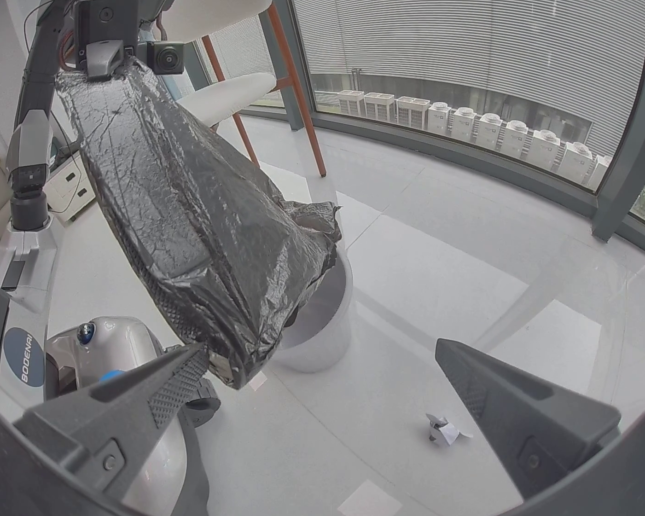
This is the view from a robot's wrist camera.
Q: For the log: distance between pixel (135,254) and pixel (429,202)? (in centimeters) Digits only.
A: 76.4
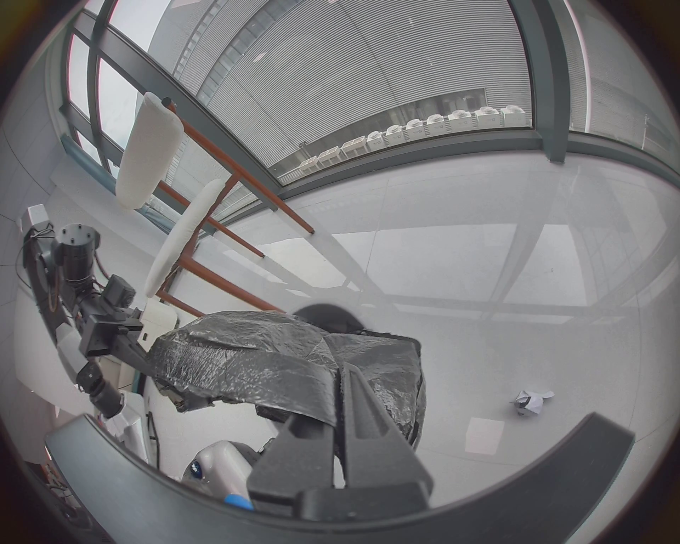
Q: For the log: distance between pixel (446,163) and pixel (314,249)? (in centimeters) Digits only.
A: 61.3
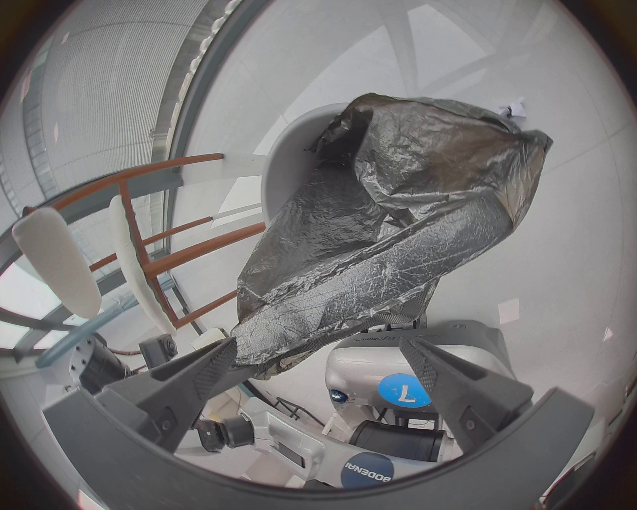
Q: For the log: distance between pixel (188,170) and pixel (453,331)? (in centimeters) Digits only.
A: 124.2
